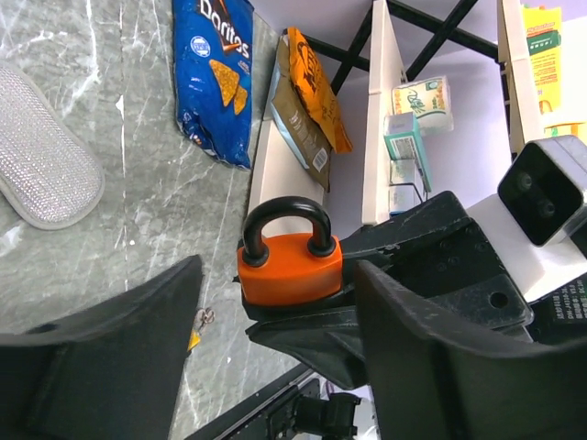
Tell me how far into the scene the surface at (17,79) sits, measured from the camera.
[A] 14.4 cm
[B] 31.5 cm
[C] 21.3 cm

[B]

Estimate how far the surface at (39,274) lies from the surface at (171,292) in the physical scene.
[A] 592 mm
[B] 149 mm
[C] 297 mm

[C]

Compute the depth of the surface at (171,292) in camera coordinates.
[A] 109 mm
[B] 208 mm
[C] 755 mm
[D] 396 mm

[A]

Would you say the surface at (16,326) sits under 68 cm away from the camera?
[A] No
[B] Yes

[B]

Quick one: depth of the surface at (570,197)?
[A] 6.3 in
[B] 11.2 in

[A]

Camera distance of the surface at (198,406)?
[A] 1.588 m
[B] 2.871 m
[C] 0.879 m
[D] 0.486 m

[D]

